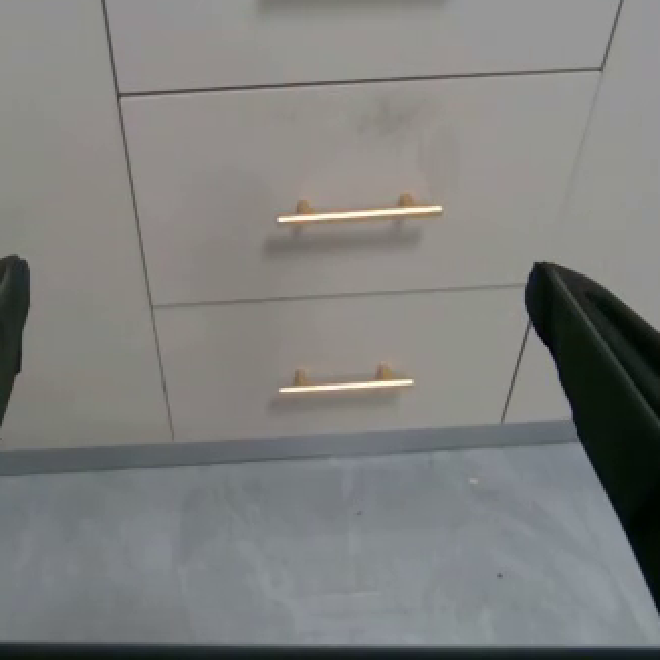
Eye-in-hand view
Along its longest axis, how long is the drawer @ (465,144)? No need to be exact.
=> Maybe 42 cm.
